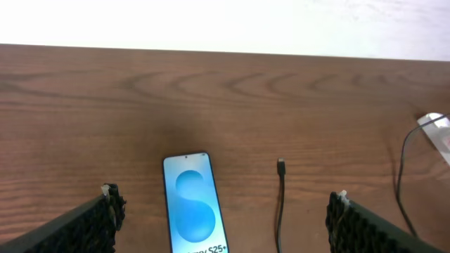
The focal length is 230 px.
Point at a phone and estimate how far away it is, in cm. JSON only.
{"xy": [194, 214], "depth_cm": 32.1}
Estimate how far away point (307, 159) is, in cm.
41.8
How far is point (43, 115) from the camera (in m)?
0.36
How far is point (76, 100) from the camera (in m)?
0.39
